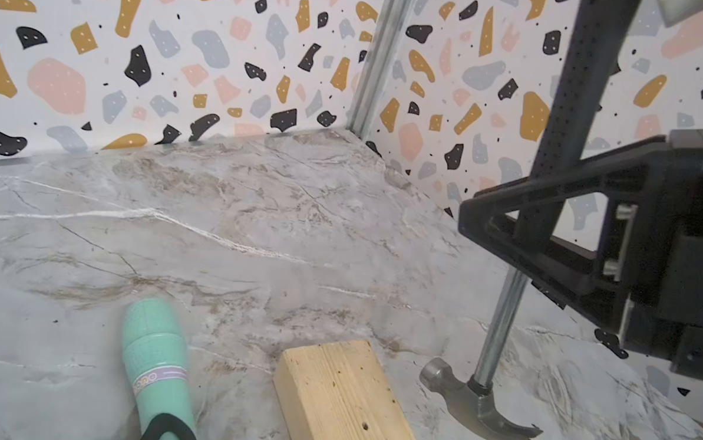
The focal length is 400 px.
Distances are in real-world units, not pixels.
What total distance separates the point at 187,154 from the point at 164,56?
11.2 centimetres

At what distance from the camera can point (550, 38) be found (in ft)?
1.909

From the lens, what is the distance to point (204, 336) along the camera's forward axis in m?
0.324

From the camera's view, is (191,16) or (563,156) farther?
(191,16)

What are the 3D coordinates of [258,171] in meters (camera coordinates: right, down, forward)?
(-0.132, -0.059, 0.551)

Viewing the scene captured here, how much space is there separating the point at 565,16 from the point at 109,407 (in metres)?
0.647

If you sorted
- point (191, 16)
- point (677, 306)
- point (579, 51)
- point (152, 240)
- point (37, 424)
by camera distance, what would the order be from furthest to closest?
1. point (191, 16)
2. point (152, 240)
3. point (37, 424)
4. point (579, 51)
5. point (677, 306)

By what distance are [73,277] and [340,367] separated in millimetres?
245

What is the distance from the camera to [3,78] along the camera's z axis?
0.398m

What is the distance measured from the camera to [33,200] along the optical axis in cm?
37.5

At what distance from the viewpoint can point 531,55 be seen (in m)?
0.598

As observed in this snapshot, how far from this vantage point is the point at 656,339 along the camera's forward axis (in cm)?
14.6

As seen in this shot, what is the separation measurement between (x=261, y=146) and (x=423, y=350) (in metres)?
0.372

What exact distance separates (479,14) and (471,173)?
0.689 feet

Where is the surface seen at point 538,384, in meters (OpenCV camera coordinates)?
(0.194, 0.164, 0.420)

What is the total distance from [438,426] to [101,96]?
0.508m

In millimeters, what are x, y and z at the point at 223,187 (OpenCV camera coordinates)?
(-164, -36, 496)

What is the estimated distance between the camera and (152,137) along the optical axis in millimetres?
546

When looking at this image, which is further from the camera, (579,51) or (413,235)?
(413,235)

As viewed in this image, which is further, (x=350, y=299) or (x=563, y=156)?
(x=350, y=299)

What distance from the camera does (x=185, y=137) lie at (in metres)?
0.580

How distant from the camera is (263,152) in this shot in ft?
1.959

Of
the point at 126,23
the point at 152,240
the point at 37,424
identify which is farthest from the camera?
the point at 126,23
